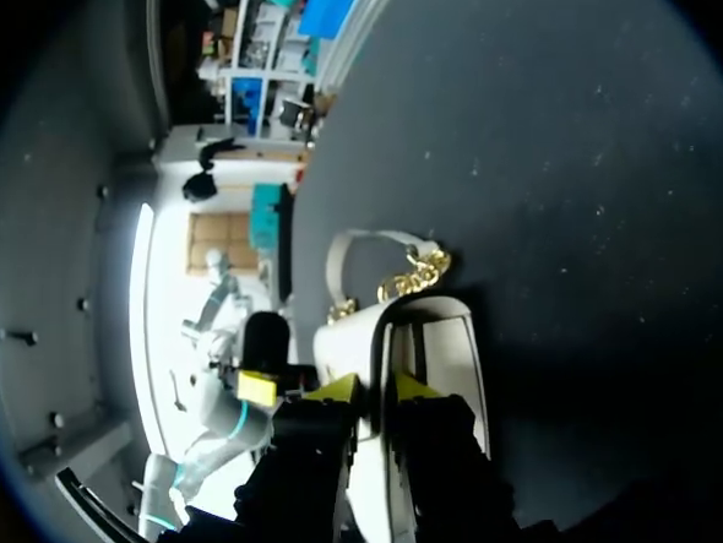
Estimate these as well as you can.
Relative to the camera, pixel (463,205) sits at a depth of 0.13m.
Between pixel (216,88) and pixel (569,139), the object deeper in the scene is pixel (216,88).
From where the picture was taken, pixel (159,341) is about 2.41m away.
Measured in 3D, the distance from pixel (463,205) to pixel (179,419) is 3.18m.
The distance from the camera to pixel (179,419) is 1.95m.
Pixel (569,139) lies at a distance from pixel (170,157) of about 4.17m.
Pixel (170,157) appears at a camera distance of 2.71m.
